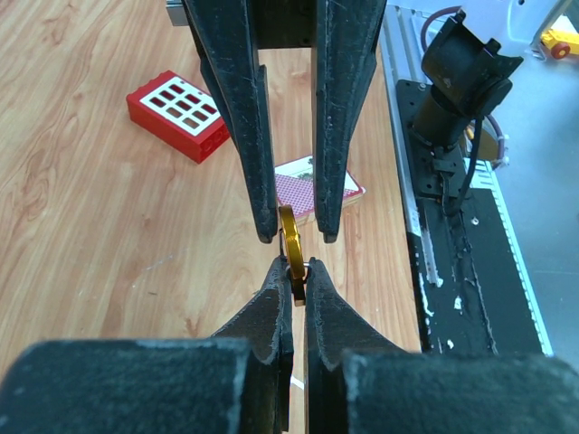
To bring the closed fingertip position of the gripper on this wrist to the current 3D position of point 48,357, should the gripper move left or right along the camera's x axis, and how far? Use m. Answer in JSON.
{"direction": "left", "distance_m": 0.025}

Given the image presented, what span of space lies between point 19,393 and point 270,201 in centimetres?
8.7

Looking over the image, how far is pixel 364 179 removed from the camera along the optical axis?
446mm

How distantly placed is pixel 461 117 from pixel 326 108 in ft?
1.300

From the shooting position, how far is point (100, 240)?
352 millimetres

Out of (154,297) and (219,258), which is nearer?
(154,297)

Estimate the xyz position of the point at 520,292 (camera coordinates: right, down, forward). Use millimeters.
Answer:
(241, 79, 396)

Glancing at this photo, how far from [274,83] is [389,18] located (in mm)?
283

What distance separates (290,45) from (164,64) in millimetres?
391

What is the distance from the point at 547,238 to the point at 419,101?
23.7cm

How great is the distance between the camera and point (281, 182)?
0.398 m

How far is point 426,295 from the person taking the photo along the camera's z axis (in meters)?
0.381

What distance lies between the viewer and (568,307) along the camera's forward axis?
39.8 cm

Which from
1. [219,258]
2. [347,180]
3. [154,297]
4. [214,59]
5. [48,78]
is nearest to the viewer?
[214,59]

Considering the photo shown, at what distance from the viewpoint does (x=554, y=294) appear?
40.4cm

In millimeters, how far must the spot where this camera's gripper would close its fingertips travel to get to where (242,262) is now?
222

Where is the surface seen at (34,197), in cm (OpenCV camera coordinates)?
(-23.3, -1.8, 36.4)

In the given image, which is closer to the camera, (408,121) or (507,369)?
(507,369)

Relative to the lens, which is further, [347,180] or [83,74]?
[83,74]

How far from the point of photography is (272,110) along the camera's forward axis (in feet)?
1.574

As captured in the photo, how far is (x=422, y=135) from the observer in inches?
18.93

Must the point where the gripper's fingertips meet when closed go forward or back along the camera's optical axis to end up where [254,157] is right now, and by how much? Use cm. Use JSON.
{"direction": "back", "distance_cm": 4.0}

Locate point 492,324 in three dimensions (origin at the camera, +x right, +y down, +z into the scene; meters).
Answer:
(0.199, 0.105, 0.372)

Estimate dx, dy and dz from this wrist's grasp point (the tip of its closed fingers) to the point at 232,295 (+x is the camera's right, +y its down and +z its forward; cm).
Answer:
(-5.5, 5.0, 19.7)

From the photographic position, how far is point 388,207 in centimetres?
43.1

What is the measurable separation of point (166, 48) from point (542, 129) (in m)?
0.538

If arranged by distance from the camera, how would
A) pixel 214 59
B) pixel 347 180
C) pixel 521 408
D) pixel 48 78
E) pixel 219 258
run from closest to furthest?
pixel 521 408 < pixel 214 59 < pixel 219 258 < pixel 347 180 < pixel 48 78
